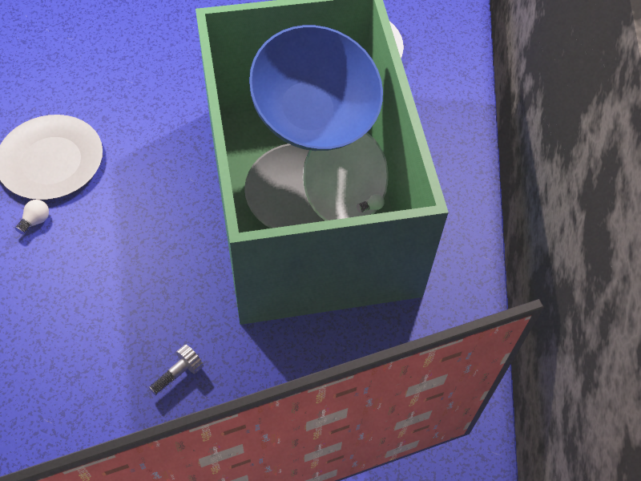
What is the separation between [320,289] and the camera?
1.098 meters

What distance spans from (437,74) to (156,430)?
952 mm

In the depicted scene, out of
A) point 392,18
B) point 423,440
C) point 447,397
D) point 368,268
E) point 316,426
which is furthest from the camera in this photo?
point 392,18

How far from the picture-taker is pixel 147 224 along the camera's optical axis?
1222 millimetres

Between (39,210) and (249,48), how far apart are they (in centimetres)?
38.2

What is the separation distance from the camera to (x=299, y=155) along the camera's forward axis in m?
1.266

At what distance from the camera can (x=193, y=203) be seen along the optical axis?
1.243 meters

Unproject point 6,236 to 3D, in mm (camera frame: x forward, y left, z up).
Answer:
(1204, 455, 6)

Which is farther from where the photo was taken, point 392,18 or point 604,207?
point 392,18

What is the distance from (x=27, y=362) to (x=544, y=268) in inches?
27.62

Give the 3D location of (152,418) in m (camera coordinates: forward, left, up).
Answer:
(1.071, 0.216, -0.230)

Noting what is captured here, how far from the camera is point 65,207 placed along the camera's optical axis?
123.3cm

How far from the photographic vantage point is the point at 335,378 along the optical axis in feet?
2.039

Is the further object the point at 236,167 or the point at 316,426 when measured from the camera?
the point at 236,167

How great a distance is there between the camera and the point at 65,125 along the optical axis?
129.6cm

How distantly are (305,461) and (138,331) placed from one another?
43.2 centimetres

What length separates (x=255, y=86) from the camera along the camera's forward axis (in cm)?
109.7

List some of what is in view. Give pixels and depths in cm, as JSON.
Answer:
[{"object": "bowl", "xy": [344, 178], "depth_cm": 120.1}]
